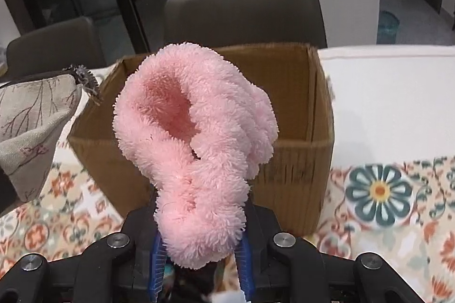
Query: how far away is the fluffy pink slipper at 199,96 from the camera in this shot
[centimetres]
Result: 9.6 centimetres.
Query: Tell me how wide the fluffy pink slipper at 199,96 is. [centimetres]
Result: 4.9 centimetres.
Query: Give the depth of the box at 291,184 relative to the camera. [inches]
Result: 8.5 inches.
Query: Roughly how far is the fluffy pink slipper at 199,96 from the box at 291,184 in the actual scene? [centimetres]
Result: 15.4 centimetres.
